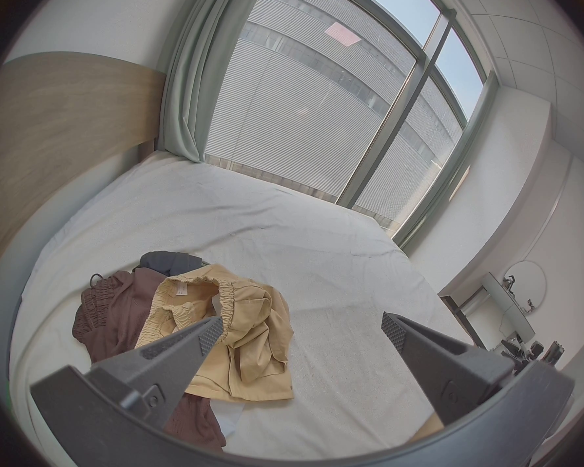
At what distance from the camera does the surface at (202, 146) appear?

95 centimetres

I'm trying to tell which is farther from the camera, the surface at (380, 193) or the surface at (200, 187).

The surface at (380, 193)

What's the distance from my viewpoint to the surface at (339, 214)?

128 centimetres

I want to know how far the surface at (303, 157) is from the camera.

129 centimetres

